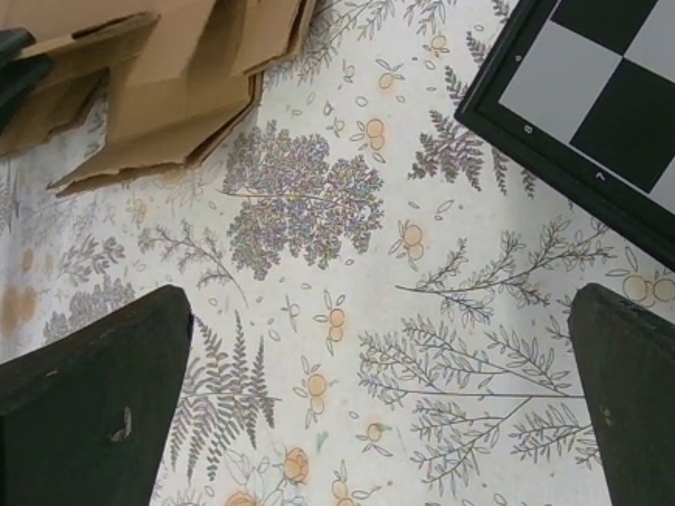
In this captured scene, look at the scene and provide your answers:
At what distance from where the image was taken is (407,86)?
31.8cm

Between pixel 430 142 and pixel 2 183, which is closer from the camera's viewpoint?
pixel 430 142

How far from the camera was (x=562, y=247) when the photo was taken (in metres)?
0.257

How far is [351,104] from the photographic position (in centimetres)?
34.3

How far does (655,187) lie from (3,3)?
0.676m

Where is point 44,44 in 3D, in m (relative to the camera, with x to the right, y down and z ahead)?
(-0.182, -0.131, 0.423)

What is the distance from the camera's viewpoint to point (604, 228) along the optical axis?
9.66 inches

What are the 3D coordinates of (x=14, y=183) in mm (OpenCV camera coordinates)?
(-300, -65, 642)

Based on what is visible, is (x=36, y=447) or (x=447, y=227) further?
(x=447, y=227)

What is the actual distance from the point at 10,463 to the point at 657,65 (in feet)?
0.706

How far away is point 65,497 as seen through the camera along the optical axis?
0.320 ft

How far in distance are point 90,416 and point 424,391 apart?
0.211 meters

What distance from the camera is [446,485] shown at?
287 mm

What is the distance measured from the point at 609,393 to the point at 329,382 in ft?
0.738

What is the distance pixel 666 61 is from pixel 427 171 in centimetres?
11.8

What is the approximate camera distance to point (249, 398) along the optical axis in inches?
15.06

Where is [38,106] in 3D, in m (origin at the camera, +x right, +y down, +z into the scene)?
(-0.237, -0.117, 0.543)

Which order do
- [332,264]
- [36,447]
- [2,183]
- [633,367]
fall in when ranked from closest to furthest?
[36,447] → [633,367] → [332,264] → [2,183]

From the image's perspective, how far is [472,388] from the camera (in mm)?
281

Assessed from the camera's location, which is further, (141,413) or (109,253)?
(109,253)

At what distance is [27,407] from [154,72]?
0.370 metres

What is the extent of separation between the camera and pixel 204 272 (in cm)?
42.0

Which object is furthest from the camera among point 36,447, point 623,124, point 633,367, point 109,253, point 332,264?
point 109,253
